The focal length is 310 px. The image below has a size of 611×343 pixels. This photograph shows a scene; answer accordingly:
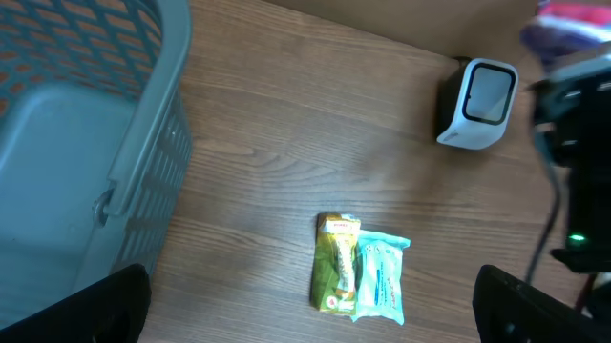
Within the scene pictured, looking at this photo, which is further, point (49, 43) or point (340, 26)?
point (340, 26)

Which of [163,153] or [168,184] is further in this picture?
[168,184]

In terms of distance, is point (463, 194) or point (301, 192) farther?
point (463, 194)

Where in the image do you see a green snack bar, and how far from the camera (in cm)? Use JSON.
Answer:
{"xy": [336, 262], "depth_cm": 42.1}

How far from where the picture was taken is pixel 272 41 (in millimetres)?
507

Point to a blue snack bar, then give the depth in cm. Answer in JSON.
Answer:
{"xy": [382, 279], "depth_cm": 43.9}

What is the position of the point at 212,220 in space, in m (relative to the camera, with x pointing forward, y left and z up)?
(0.446, 0.135, -0.070)

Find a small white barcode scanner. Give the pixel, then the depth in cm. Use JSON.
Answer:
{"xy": [477, 99], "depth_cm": 46.4}

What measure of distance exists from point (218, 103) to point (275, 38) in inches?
5.74

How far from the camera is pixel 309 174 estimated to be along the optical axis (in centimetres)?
47.9

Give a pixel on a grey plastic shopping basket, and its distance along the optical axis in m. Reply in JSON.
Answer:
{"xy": [144, 143], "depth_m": 0.180}

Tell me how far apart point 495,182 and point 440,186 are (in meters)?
0.104

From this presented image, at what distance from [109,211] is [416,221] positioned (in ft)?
1.422

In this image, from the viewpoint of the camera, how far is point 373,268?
17.34 inches

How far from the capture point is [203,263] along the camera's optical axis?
1.428 ft

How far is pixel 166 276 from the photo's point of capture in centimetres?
42.5

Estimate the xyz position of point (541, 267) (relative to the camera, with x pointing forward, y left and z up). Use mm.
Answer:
(512, -393, -159)

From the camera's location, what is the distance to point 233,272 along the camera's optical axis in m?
0.439

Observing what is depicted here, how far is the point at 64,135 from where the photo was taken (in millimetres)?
418

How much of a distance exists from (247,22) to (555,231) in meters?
0.629

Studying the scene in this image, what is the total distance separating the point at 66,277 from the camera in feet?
1.289
